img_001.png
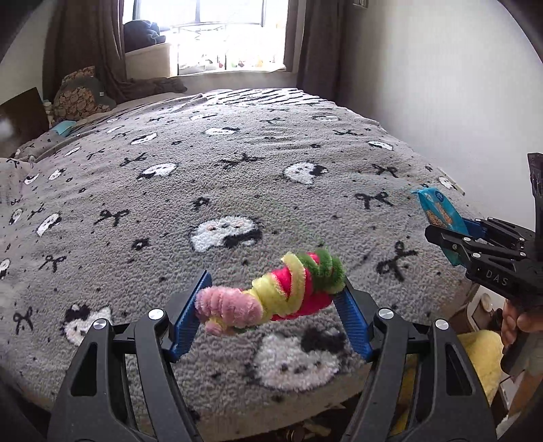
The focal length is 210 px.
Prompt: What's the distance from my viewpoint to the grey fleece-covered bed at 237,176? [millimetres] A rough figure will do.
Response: About 387 mm.

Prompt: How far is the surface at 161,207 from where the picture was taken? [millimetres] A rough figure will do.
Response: Close to 317 mm.

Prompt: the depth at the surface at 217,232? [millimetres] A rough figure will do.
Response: 285 mm.

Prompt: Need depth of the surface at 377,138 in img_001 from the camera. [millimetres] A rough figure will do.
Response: I'd estimate 611 mm.

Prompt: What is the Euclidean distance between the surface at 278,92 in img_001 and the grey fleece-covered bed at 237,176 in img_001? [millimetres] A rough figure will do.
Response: Estimated: 991 mm.

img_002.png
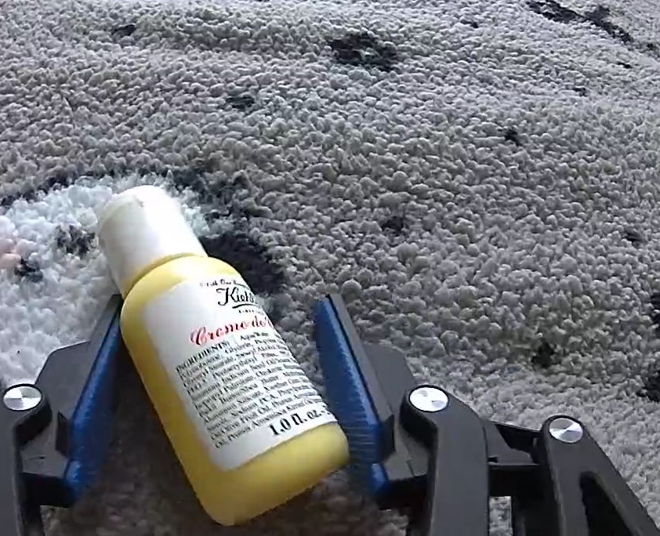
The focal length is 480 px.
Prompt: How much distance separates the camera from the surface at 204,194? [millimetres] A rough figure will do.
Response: 137 mm from the camera.

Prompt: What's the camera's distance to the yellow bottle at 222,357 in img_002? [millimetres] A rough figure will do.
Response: Estimated at 89 mm.

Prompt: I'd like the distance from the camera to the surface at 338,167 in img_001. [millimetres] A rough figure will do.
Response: Roughly 438 mm from the viewpoint.

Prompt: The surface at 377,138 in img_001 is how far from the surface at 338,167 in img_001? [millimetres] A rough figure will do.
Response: About 319 mm apart.

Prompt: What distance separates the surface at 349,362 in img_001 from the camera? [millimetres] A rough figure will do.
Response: Maybe 169 mm.

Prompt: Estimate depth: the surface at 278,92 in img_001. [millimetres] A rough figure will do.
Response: Its depth is about 1099 mm.

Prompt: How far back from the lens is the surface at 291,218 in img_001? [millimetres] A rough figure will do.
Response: 314 mm or so.

